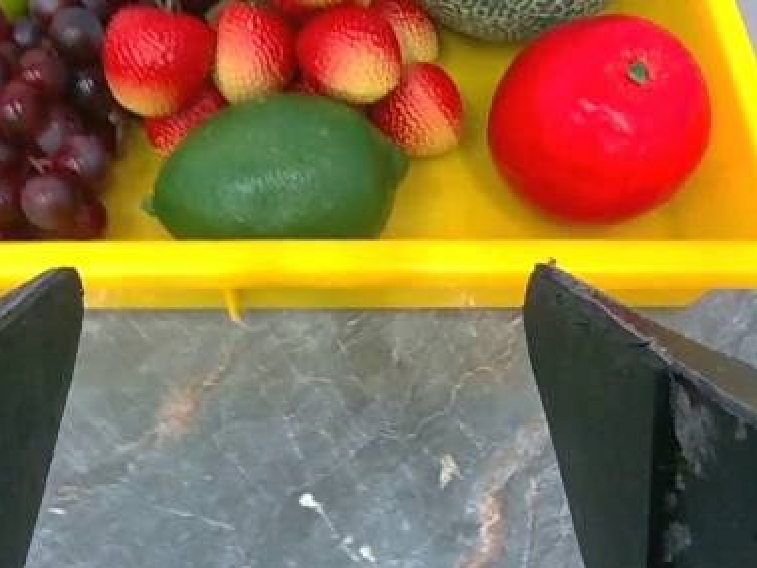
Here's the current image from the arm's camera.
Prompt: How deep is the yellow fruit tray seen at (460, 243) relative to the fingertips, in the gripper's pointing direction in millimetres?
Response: 61 mm

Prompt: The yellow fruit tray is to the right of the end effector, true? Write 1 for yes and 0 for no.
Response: 1

